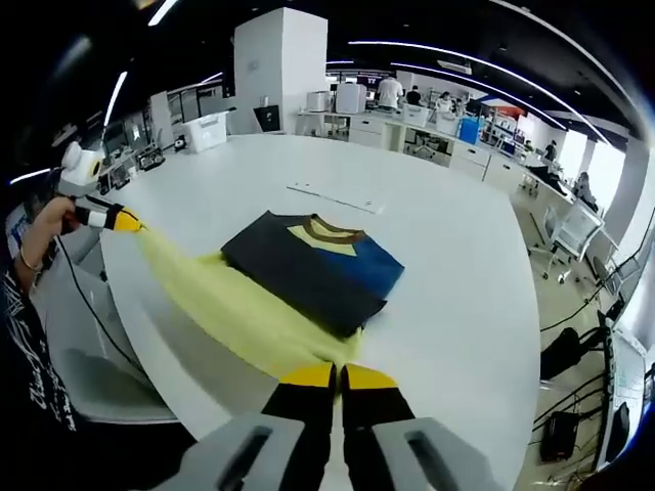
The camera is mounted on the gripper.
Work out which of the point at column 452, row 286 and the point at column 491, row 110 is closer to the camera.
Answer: point at column 452, row 286
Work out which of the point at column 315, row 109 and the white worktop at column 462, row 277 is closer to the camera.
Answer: white worktop at column 462, row 277
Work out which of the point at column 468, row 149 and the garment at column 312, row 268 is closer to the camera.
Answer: garment at column 312, row 268
